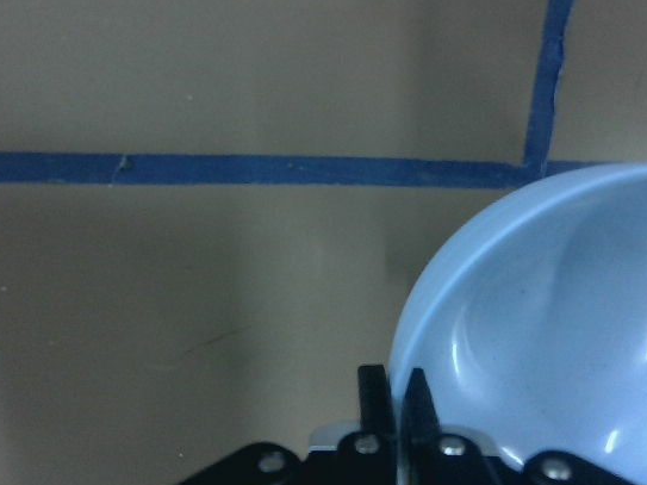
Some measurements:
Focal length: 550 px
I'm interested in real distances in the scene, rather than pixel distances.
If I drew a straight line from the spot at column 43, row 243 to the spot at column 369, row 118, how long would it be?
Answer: about 11.6 centimetres
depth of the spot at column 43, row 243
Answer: about 18.4 centimetres
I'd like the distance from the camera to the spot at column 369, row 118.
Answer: about 18.6 centimetres
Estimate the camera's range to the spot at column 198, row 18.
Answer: about 16.8 centimetres
